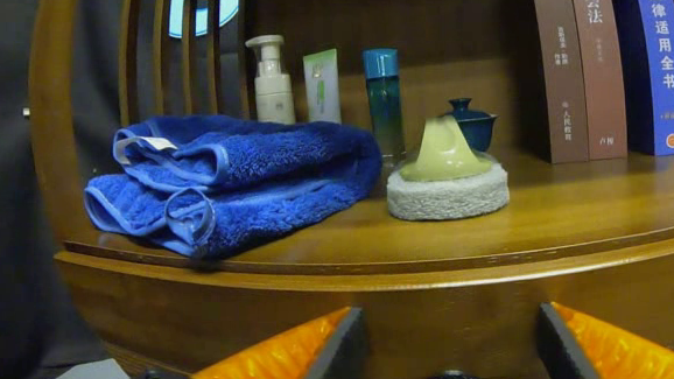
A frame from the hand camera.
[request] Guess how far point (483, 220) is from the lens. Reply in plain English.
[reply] The depth at point (483, 220) is 18.2 cm.
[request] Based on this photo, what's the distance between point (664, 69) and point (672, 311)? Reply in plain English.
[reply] The 3D distance between point (664, 69) and point (672, 311) comes to 24.4 cm.
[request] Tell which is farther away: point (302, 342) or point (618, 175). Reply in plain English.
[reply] Between point (302, 342) and point (618, 175), the object deeper in the scene is point (618, 175).
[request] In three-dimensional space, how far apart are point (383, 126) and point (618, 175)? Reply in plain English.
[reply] The estimated distance from point (618, 175) to point (383, 126) is 25.5 cm.
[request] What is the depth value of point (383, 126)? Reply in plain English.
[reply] The image puts point (383, 126) at a depth of 40.9 cm.
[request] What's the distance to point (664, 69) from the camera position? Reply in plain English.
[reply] The z-distance from the camera to point (664, 69) is 21.2 cm.
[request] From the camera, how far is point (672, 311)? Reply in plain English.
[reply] Looking through the camera, point (672, 311) is about 10.5 cm away.
